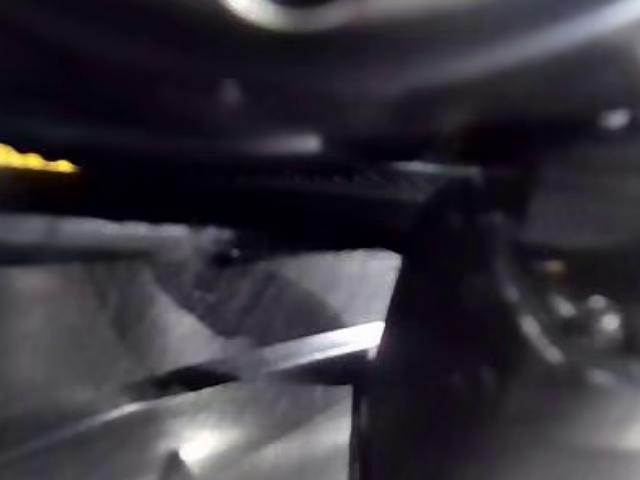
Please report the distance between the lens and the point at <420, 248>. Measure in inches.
2.6in

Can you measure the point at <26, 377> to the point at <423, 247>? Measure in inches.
2.1in

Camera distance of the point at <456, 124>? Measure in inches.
2.1in

